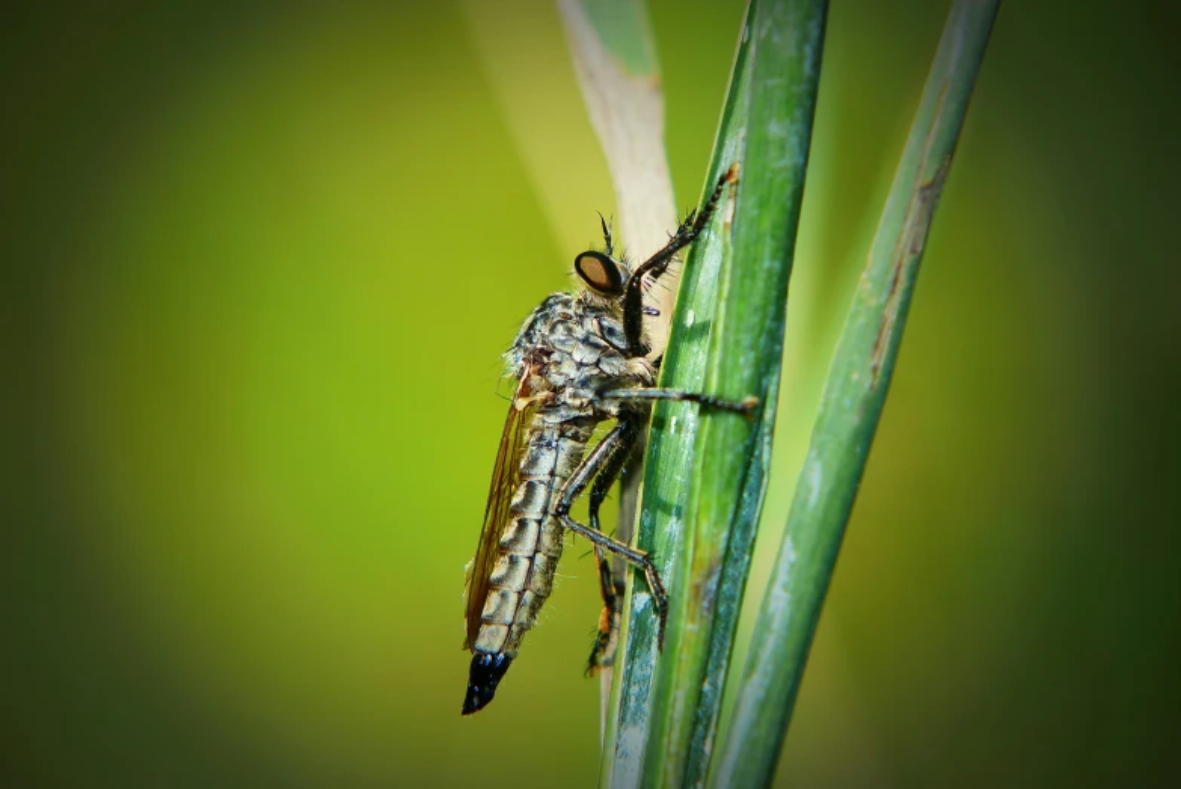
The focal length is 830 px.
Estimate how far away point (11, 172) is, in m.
0.049
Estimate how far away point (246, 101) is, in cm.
5.0
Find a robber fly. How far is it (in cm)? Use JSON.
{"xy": [554, 456], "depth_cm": 4.0}
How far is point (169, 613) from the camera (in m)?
0.045
